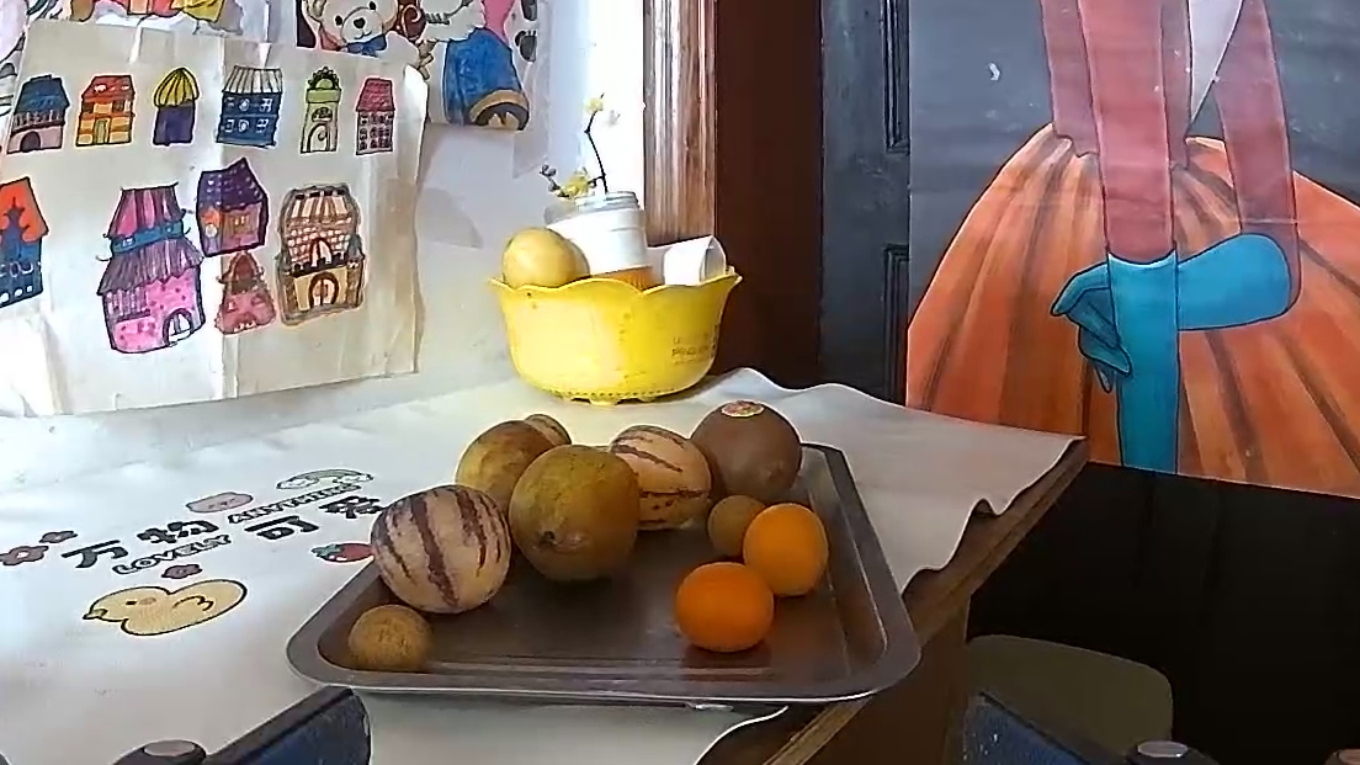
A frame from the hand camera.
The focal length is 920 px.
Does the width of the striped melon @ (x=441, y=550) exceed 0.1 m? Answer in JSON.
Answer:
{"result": false}
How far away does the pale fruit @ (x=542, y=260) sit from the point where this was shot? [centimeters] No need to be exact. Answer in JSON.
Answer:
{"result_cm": 68}
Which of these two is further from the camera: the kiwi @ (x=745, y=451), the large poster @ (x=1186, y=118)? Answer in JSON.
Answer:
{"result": "large poster"}
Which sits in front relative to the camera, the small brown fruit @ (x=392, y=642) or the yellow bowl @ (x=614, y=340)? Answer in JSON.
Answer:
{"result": "small brown fruit"}
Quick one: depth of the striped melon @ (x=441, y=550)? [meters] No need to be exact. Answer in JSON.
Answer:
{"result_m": 0.33}
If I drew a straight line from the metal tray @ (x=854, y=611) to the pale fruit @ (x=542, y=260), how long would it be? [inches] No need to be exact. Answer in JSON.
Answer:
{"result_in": 17}
